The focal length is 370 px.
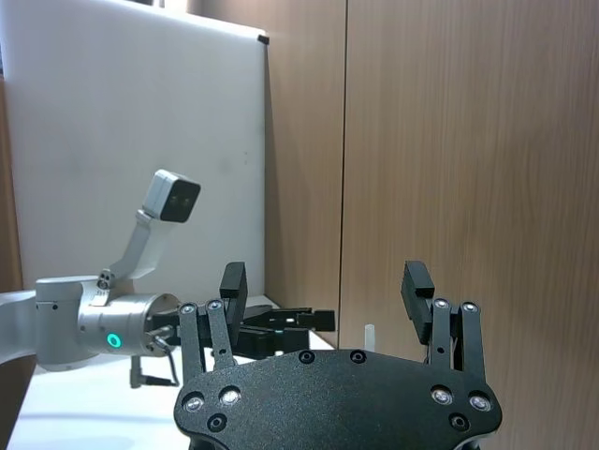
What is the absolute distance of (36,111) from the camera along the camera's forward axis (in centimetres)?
69.3

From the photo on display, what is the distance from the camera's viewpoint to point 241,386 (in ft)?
0.37

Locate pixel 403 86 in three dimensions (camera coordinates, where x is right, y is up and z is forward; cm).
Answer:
(14.0, 18.9, 50.1)

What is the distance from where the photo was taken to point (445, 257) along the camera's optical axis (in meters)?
0.47

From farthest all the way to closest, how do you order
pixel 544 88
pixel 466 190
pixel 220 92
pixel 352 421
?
1. pixel 220 92
2. pixel 466 190
3. pixel 544 88
4. pixel 352 421

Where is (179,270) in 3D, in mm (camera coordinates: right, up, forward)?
(-296, -111, 891)

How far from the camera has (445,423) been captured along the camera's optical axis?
0.10 metres

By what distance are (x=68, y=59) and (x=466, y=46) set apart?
0.70 m

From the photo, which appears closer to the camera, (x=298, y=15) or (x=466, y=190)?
(x=466, y=190)

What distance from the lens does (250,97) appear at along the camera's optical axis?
88.5 cm

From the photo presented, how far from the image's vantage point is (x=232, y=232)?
936mm

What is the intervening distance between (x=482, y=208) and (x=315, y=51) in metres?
0.45

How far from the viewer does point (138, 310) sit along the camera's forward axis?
321mm

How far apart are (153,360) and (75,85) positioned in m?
0.55

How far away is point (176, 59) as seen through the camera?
788 millimetres

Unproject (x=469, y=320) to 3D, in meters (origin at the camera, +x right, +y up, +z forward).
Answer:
(0.068, -0.039, 0.148)

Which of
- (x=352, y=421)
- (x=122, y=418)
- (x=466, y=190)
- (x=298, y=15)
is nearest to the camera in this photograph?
(x=352, y=421)

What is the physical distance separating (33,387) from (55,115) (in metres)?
0.49

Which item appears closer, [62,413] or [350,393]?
[350,393]

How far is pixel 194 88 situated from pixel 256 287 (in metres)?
0.52

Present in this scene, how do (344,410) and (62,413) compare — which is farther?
(62,413)

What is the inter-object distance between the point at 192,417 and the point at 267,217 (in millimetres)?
859

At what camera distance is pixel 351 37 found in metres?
0.59
